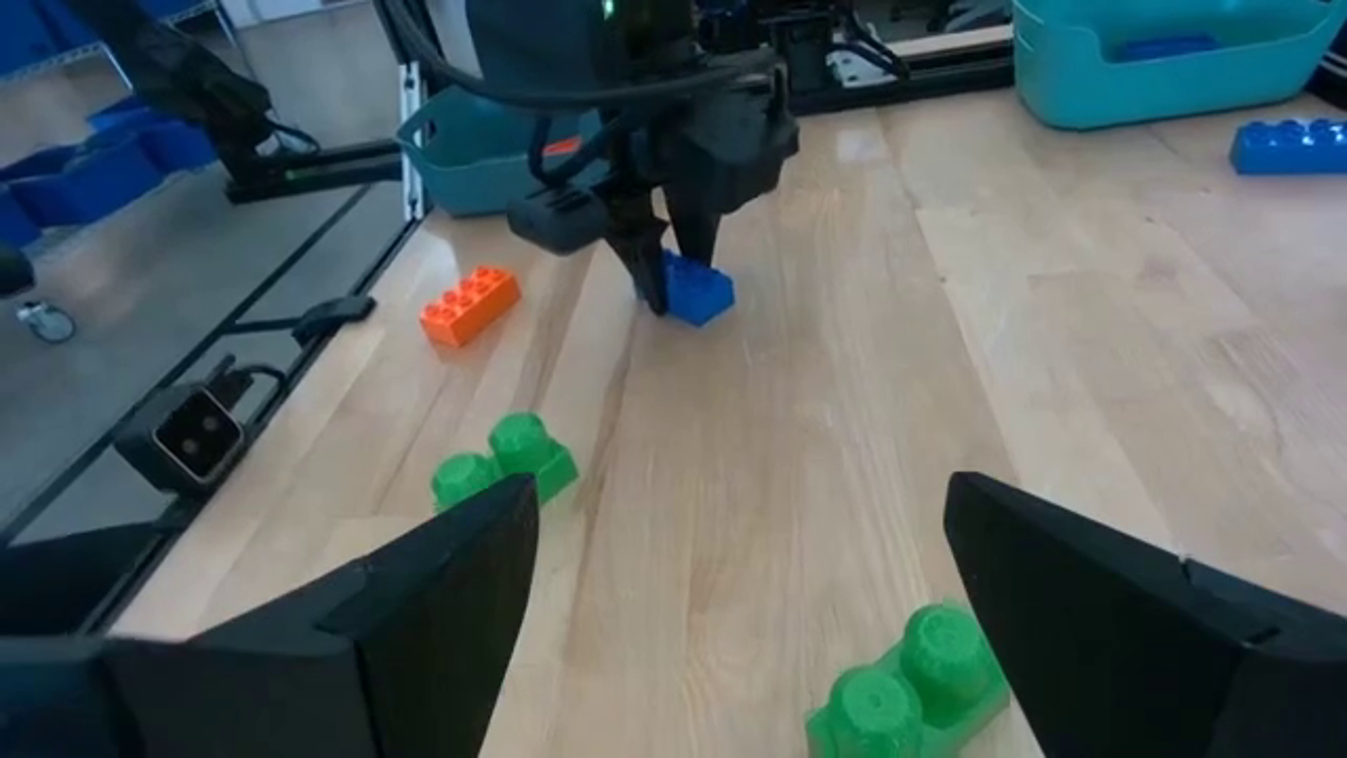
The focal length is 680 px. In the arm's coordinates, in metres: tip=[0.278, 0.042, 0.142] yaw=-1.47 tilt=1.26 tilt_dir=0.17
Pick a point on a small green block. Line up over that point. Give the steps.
Small green block: pixel (531, 453)
Spot straight below the gripper: below the picture
Error right in the picture ≈ -0.102 m
Error up in the picture ≈ 0.146 m
Picture right, in the arm's axes = (cos(yaw), sin(yaw)) = (cos(-1.47), sin(-1.47)) = (0.101, -0.995)
Picture up, in the arm's axes = (-sin(yaw), cos(yaw)) = (0.995, 0.101)
Move = error right · picture right + error up · picture up = -0.102 · (0.101, -0.995) + 0.146 · (0.995, 0.101) = (0.135, 0.116) m
New position = tip + move = (0.278, 0.042) + (0.135, 0.116) = (0.413, 0.158) m
Distance to move = √(0.135² + 0.116²) = 0.178 m
Already lined up (within 0.02 m)? 0.178 ≥ 0.02, so no
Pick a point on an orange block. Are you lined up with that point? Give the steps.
Orange block: pixel (459, 314)
Spot straight below the gripper: below the picture
Error right in the picture ≈ -0.177 m
Error up in the picture ≈ 0.288 m
Picture right, in the arm's axes = (cos(yaw), sin(yaw)) = (cos(-1.47), sin(-1.47)) = (0.101, -0.995)
Picture up, in the arm's axes = (-sin(yaw), cos(yaw)) = (0.995, 0.101)
Move = error right · picture right + error up · picture up = -0.177 · (0.101, -0.995) + 0.288 · (0.995, 0.101) = (0.269, 0.205) m
New position = tip + move = (0.278, 0.042) + (0.269, 0.205) = (0.547, 0.247) m
Distance to move = √(0.269² + 0.205²) = 0.338 m
Lined up (within 0.02 m)? 0.338 ≥ 0.02, so no
